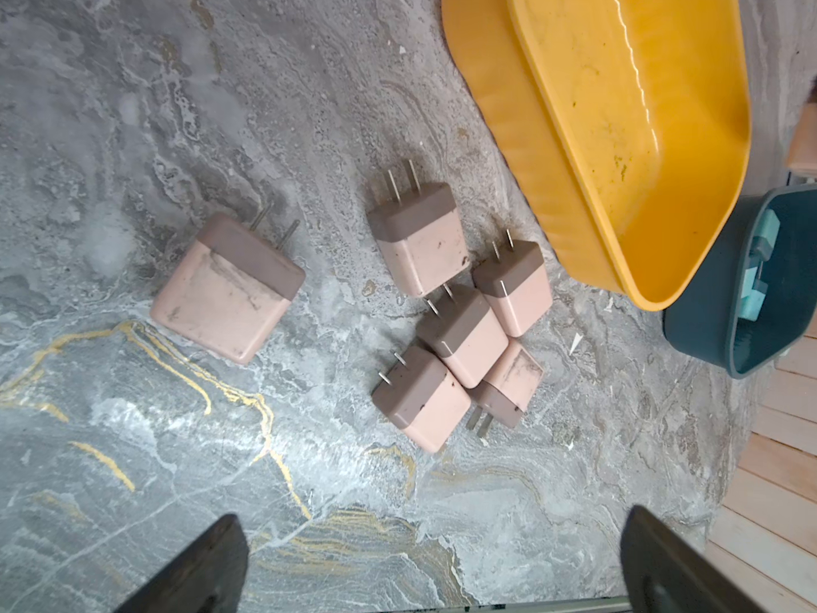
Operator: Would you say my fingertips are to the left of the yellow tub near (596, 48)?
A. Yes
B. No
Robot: A
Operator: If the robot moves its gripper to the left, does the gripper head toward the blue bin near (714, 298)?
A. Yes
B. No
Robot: B
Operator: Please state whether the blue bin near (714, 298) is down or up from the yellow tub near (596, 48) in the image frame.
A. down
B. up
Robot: A
